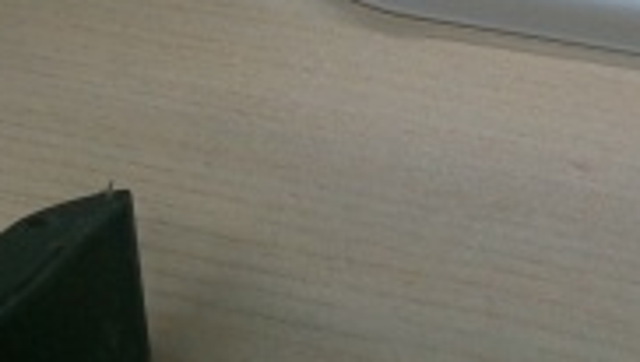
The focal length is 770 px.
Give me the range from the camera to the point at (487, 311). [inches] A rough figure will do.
approx. 4 inches
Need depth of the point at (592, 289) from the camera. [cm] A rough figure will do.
approx. 10 centimetres
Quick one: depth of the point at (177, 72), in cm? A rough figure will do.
approx. 12 centimetres
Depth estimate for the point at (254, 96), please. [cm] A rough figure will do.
approx. 12 centimetres
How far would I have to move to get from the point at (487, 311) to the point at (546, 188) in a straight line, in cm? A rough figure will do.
approx. 2 centimetres
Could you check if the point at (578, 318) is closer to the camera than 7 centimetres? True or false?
false
